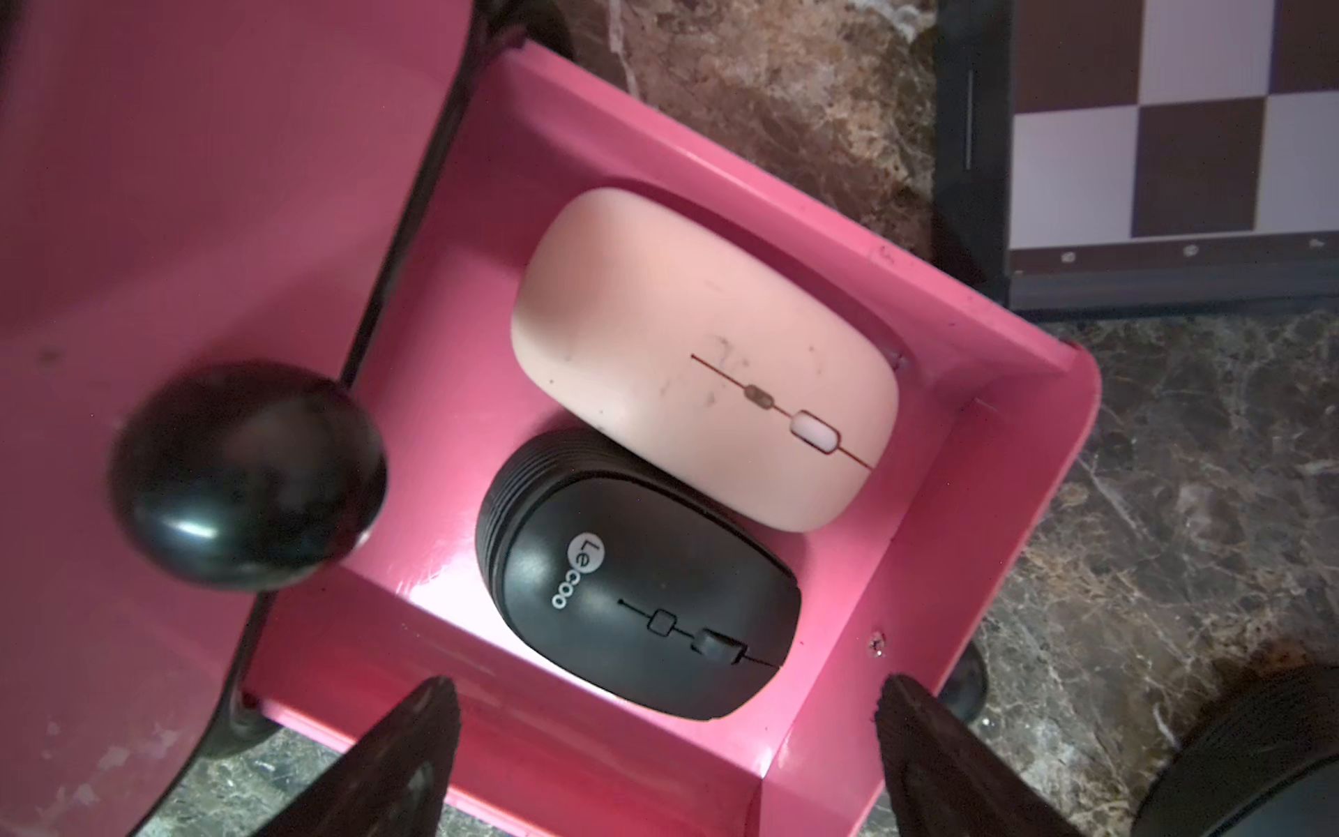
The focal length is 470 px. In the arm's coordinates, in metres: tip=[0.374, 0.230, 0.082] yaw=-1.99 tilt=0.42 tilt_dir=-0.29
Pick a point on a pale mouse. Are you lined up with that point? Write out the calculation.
Pale mouse: at (662, 333)
Where the gripper would land: (673, 621)
Offset right in the image: about -0.003 m
Offset up in the image: about 0.073 m
Image right, in the arm's axes = (cos(yaw), sin(yaw)) = (cos(-1.99), sin(-1.99)) = (-0.407, -0.913)
Image up, in the arm's axes = (-sin(yaw), cos(yaw)) = (0.913, -0.407)
Move = offset right * image right + offset up * image up = -0.003 * (-0.407, -0.913) + 0.073 * (0.913, -0.407) = (0.068, -0.027) m
New position = tip + move = (0.374, 0.230) + (0.068, -0.027) = (0.442, 0.203) m
Length of the move = sqrt(0.068^2 + (-0.027)^2) = 0.073 m
Lined up (within 0.02 m)? 0.073 >= 0.02, so no
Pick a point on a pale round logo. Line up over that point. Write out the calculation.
Pale round logo: at (588, 547)
Where the gripper would land: (673, 621)
Offset right in the image: about -0.023 m
Offset up in the image: about 0.019 m
Image right, in the arm's axes = (cos(yaw), sin(yaw)) = (cos(-1.99), sin(-1.99)) = (-0.407, -0.913)
Image up, in the arm's axes = (-sin(yaw), cos(yaw)) = (0.913, -0.407)
Move = offset right * image right + offset up * image up = -0.023 * (-0.407, -0.913) + 0.019 * (0.913, -0.407) = (0.027, 0.013) m
New position = tip + move = (0.374, 0.230) + (0.027, 0.013) = (0.401, 0.243) m
Length of the move = sqrt(0.027^2 + 0.013^2) = 0.030 m
Already lined up (within 0.02 m)? 0.030 >= 0.02, so no
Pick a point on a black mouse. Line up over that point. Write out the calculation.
Black mouse: at (630, 582)
Where the gripper would land: (673, 621)
Offset right in the image: about -0.011 m
Offset up in the image: about 0.010 m
Image right, in the arm's axes = (cos(yaw), sin(yaw)) = (cos(-1.99), sin(-1.99)) = (-0.407, -0.913)
Image up, in the arm's axes = (-sin(yaw), cos(yaw)) = (0.913, -0.407)
Move = offset right * image right + offset up * image up = -0.011 * (-0.407, -0.913) + 0.010 * (0.913, -0.407) = (0.014, 0.006) m
New position = tip + move = (0.374, 0.230) + (0.014, 0.006) = (0.388, 0.236) m
Length of the move = sqrt(0.014^2 + 0.006^2) = 0.015 m
Already lined up (within 0.02 m)? 0.015 < 0.02, so yes
